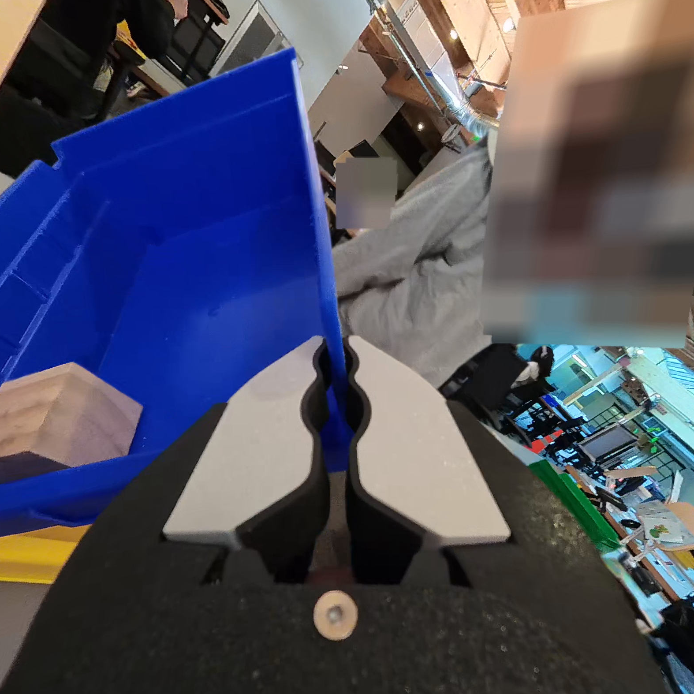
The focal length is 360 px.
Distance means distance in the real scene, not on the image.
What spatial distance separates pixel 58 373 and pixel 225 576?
18.2cm

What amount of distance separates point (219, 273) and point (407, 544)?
0.27 meters

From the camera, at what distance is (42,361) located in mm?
221

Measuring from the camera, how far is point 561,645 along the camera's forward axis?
4.5 centimetres

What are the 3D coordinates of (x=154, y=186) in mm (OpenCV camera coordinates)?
(-170, -140, 318)

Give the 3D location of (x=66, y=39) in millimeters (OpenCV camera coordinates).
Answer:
(-953, -1033, 1253)

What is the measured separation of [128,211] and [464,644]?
0.39 metres

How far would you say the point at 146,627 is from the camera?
45 millimetres

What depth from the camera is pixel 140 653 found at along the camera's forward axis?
0.139ft

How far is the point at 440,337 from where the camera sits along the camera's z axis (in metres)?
0.80

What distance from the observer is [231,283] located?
0.906 ft

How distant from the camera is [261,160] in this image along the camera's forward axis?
31.6 centimetres

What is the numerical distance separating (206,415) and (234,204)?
0.973 feet

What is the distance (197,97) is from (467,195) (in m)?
0.65

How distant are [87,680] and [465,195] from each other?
0.89m

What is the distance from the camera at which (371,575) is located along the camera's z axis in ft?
1.28

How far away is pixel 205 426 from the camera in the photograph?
0.08 m

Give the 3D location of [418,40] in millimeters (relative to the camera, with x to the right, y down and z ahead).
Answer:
(872, -3785, 4711)
